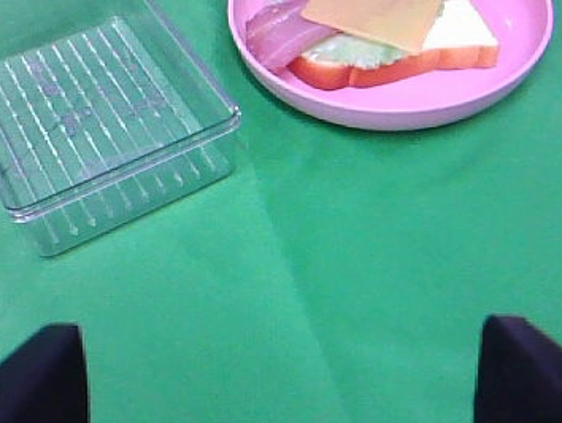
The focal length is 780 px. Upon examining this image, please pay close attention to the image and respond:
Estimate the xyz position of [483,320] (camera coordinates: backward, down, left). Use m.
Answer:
(-0.400, 0.055, -0.102)

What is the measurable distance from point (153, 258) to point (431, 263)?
0.492 ft

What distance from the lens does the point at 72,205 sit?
0.41 m

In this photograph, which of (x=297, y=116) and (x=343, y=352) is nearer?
(x=343, y=352)

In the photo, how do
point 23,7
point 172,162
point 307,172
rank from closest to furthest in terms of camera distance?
1. point 172,162
2. point 307,172
3. point 23,7

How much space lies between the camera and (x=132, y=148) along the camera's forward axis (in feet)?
1.57

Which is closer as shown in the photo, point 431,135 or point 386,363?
point 386,363

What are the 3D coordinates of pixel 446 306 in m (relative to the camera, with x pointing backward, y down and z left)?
(-0.406, 0.048, -0.085)

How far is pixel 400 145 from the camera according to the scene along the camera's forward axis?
472 millimetres

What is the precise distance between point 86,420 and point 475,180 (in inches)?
14.40

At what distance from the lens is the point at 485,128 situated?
1.572 feet

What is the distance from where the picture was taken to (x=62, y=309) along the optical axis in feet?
1.35

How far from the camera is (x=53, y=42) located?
54.0 centimetres

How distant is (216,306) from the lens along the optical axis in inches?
16.08

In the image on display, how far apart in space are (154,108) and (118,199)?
9.2cm

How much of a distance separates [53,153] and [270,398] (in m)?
0.21

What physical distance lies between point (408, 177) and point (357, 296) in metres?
0.09

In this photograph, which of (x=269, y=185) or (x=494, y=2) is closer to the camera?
(x=269, y=185)

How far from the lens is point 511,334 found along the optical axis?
0.11 m

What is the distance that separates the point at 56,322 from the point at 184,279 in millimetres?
68

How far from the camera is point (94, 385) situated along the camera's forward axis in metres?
0.38

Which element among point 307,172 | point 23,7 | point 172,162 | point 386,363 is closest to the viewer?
point 386,363

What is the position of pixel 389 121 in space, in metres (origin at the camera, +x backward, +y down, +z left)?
(-0.458, -0.053, -0.064)
